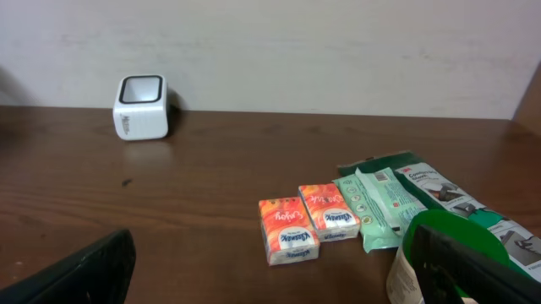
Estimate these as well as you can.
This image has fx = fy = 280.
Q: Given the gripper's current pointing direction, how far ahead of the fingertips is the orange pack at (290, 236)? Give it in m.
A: The gripper's remaining advance to be level with the orange pack at (290, 236) is 0.146 m.
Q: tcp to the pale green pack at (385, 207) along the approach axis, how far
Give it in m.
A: The forward offset of the pale green pack at (385, 207) from the gripper's fingertips along the approach axis is 0.195 m.
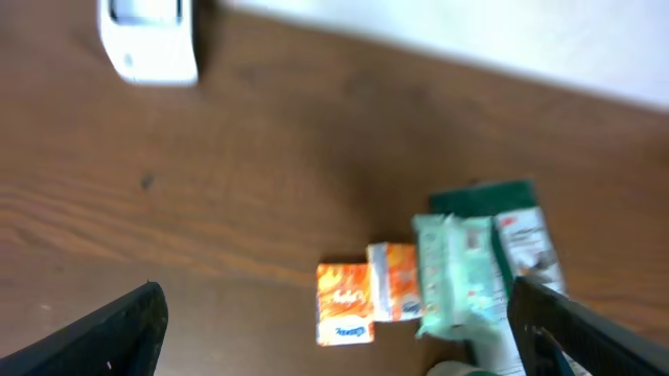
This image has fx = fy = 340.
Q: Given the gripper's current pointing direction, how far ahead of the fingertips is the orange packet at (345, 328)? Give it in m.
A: The gripper's remaining advance to be level with the orange packet at (345, 328) is 0.164 m.
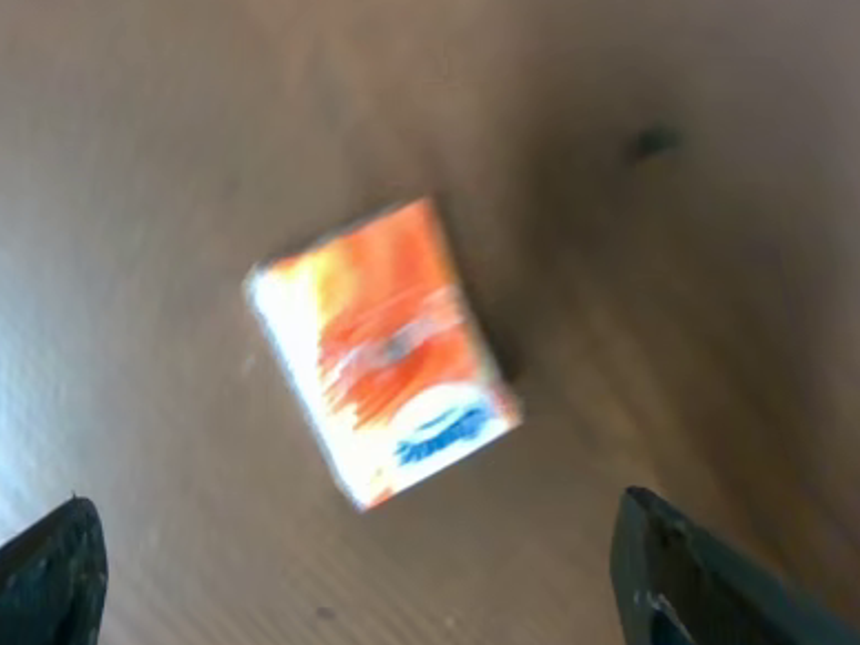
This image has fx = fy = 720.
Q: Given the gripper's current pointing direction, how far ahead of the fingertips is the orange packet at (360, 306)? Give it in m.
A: The gripper's remaining advance to be level with the orange packet at (360, 306) is 0.108 m.
